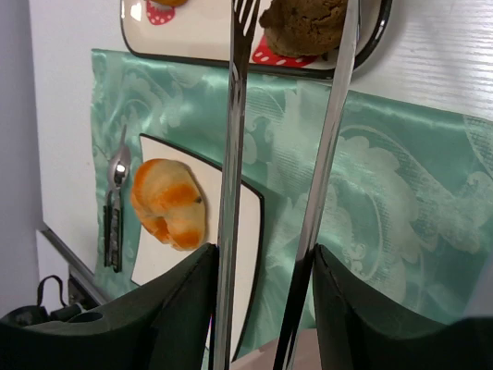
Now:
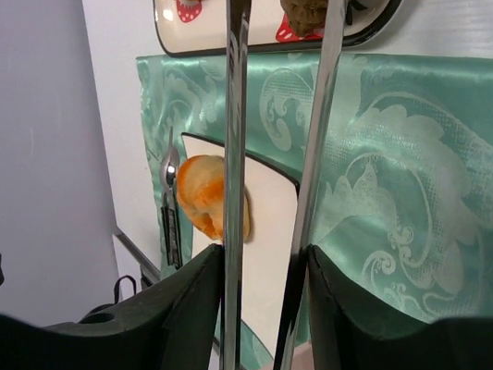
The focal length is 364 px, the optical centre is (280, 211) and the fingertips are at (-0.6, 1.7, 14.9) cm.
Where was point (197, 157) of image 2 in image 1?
[158, 160]
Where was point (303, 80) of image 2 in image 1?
[276, 101]
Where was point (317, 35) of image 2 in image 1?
[294, 64]
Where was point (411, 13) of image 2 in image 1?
[379, 60]
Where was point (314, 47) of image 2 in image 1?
[289, 74]
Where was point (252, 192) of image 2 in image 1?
[211, 199]
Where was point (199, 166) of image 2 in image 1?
[160, 168]
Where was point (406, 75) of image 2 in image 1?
[372, 112]
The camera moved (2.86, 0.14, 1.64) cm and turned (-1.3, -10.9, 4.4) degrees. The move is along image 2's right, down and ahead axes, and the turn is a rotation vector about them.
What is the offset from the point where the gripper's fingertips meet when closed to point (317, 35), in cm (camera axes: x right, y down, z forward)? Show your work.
In image 1: (294, 64)
Lens distortion: small
With the camera's turn undone = (294, 64) rotated by (1.3, 10.9, -4.4) degrees = (353, 47)
Shift in x = 353 − 317 = 36 px
Pixels from centre = 353 − 280 = 73 px
Depth = (focal length × move right − pixels from centre × move ahead) / shift = (364 × 2.86 − 73 × 1.64) / 36 = (1041.04 − 119.72) / 36 = 921.32 / 36 = 25.6 cm
Right of the camera = (x − centre x) × depth / focal length = (317 − 280) × 25.6 / 364 = 2.6 cm
Down from the camera = (y − centre y) × depth / focal length = (35 − 211) × 25.6 / 364 = -12.4 cm
From the fingertips = (right, down, depth) − fingertips = (2.6, -12.4, 25.6) − (-0.6, 1.7, 14.9) = (3.2, -14.1, 10.7) cm
If I closed now, would that point be between the fingertips? no
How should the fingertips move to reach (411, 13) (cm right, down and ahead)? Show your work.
In image 1: (379, 60)
Lens distortion: small
With the camera's turn undone = (379, 60) rotated by (1.3, 10.9, -4.4) degrees = (446, 28)
Shift in x = 446 − 411 = 35 px
Pixels from centre = 446 − 280 = 166 px
Depth = (focal length × move right − pixels from centre × move ahead) / shift = (364 × 2.86 − 166 × 1.64) / 35 = (1041.04 − 272.24) / 35 = 768.8 / 35 = 22.0 cm
Right of the camera ≈ 8.0 cm
Down from the camera ≈ -12.2 cm
From the fingertips = (right, down, depth) − fingertips = (8.0, -12.2, 22.0) − (-0.6, 1.7, 14.9) = (8.6, -13.9, 7.1) cm
If I closed now, would that point be between the fingertips? no
